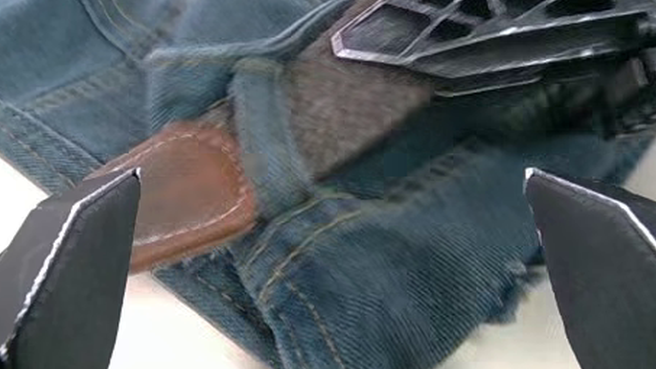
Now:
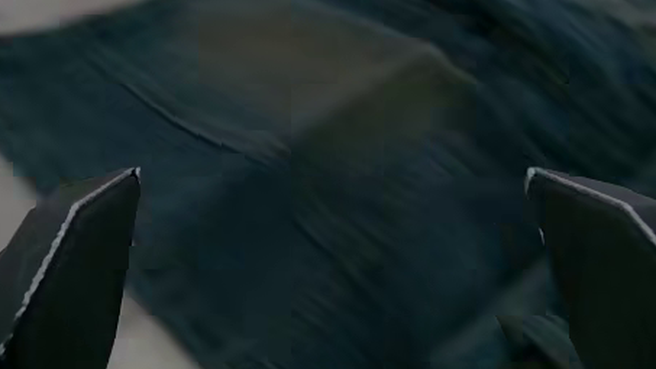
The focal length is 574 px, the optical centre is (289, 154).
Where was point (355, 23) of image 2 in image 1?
out of view
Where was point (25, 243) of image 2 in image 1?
on the gripper
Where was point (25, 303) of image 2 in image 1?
on the gripper
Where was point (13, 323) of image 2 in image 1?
on the gripper
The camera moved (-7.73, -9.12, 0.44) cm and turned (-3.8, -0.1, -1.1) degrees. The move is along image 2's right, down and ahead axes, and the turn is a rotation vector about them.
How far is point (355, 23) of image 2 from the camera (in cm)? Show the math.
Match in image 1: out of view, so can't triangulate
Depth by eye ≈ 32.5 cm
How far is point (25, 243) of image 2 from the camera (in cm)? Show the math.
Match in image 1: it moves with the camera, so can't triangulate
Depth by eye ≈ 7.2 cm
